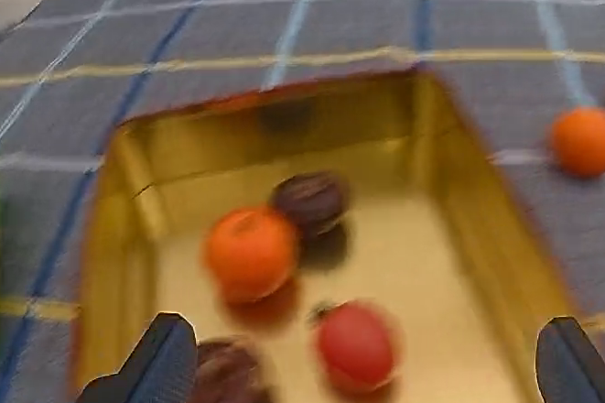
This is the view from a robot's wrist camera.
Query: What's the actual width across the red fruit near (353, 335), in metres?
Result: 0.028 m
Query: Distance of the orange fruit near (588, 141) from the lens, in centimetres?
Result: 28.2 cm
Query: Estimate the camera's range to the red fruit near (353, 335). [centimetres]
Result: 20.2 cm
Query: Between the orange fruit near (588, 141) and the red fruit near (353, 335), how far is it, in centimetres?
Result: 16.5 cm
